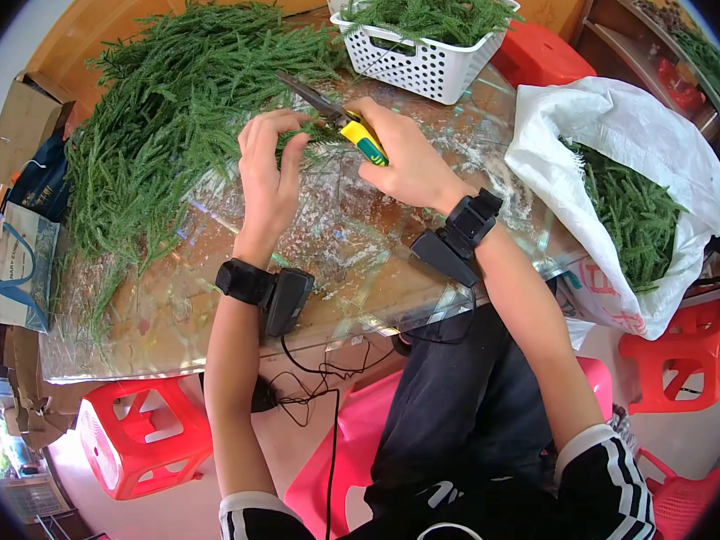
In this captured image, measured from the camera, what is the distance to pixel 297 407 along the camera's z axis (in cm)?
76.6

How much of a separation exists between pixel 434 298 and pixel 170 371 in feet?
1.205

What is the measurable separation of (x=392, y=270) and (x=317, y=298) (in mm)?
85

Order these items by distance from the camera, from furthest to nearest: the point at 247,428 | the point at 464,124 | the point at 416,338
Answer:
1. the point at 416,338
2. the point at 464,124
3. the point at 247,428

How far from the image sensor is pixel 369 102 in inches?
7.81

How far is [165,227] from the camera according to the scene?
345 millimetres

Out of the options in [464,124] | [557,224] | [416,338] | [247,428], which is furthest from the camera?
[416,338]

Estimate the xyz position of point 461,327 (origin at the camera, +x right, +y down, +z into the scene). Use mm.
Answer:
(135, 77, 346)

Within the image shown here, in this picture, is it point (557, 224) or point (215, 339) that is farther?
point (557, 224)

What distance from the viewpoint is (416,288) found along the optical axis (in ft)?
0.950

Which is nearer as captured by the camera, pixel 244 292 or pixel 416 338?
pixel 244 292

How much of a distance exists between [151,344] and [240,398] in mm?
201

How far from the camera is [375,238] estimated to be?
0.302m

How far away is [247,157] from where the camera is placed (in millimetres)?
201

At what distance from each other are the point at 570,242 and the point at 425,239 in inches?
8.01

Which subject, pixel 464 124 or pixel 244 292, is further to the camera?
pixel 464 124

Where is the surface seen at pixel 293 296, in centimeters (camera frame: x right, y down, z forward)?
(-6.3, 2.5, 25.8)

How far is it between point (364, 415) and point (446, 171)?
436mm

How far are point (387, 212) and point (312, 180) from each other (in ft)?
0.340

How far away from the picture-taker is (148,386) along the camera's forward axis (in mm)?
644

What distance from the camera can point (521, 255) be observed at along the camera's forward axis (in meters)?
0.233

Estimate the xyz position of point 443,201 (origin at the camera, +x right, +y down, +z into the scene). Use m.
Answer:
(0.071, -0.057, 0.221)

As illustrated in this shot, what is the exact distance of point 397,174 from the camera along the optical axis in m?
0.207
